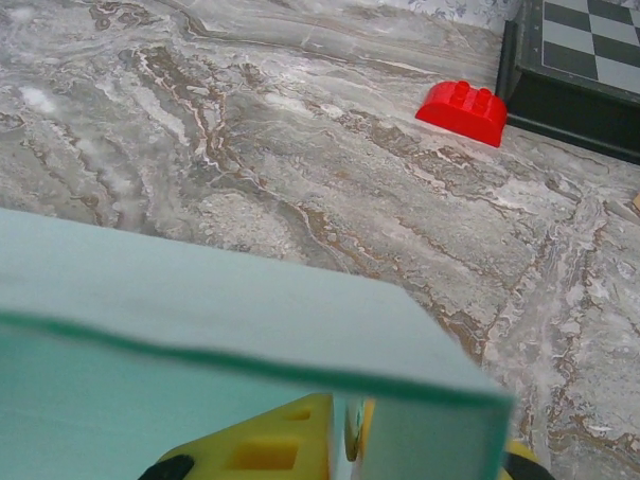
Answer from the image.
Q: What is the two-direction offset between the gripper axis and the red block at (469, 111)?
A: 8.9cm right, 4.0cm up
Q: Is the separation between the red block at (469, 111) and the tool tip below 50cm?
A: yes
